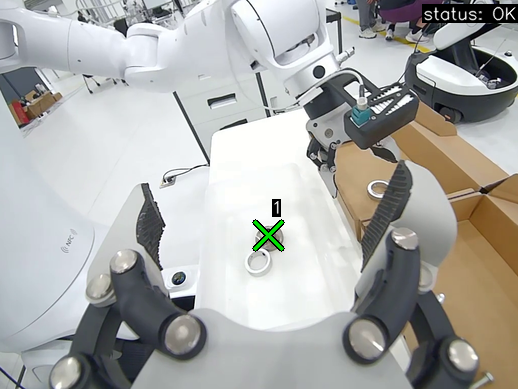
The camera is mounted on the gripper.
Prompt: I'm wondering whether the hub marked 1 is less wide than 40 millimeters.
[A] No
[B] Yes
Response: A

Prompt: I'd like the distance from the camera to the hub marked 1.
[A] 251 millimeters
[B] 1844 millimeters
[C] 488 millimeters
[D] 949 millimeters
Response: C

